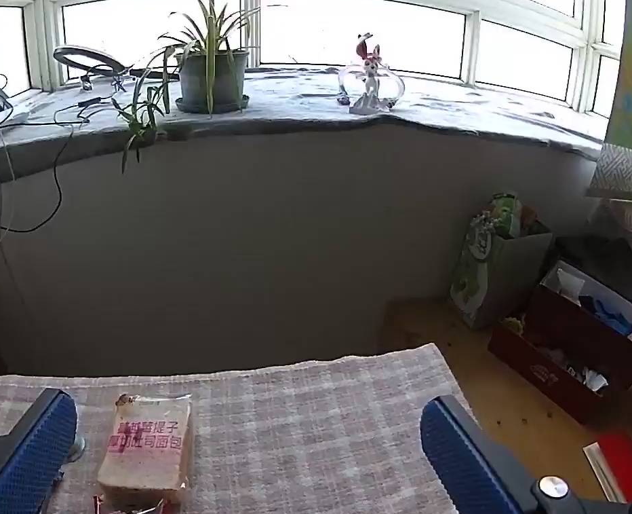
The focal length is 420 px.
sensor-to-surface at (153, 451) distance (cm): 32.5
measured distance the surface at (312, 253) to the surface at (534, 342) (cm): 52.7
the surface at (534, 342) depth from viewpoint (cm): 81.2
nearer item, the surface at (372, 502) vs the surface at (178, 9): surface at (372, 502)
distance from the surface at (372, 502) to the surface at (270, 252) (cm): 56.9
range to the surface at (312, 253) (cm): 86.6
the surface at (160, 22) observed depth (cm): 120.1
